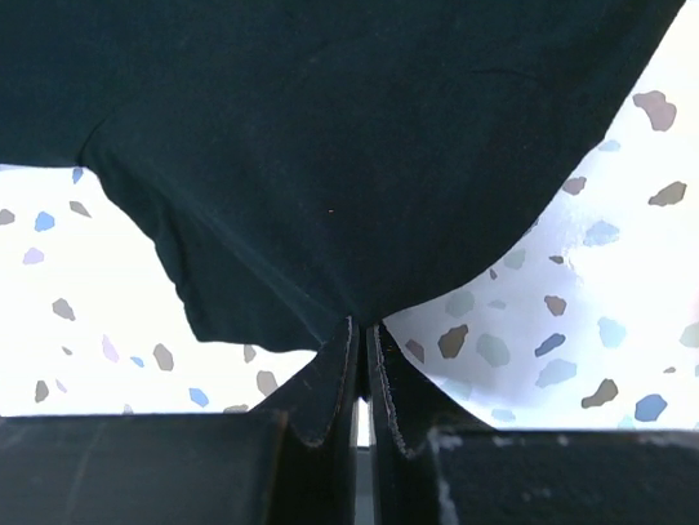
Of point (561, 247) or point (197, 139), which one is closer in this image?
point (561, 247)

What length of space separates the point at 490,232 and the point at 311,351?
0.117 meters

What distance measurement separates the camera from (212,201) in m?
0.247

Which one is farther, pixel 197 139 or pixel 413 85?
pixel 197 139

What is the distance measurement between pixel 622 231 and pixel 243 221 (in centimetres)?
17.3

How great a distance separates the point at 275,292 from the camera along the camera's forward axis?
0.845ft

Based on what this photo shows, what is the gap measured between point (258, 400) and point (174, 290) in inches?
3.18

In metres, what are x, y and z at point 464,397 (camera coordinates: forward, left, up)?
(0.257, -0.059, -0.070)

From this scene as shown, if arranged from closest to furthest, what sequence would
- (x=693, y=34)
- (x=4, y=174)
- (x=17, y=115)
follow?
(x=693, y=34), (x=17, y=115), (x=4, y=174)

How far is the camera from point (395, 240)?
0.756 feet

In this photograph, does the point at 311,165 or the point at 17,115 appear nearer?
the point at 311,165

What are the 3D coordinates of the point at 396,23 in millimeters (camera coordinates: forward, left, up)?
(219, -20, 103)

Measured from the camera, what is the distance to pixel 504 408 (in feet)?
0.825

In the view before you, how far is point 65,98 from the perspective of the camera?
0.270m

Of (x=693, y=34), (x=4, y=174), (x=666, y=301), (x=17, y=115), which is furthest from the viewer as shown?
(x=4, y=174)

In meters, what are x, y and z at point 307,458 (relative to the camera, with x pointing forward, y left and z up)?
(0.054, 0.004, -0.021)

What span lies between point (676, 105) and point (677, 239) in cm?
5.6

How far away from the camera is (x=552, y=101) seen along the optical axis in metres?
0.208

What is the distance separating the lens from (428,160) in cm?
22.4

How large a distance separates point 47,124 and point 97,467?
0.296 metres

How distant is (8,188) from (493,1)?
0.303 m

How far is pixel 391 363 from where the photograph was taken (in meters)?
0.109

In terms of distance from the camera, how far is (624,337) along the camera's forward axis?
227mm
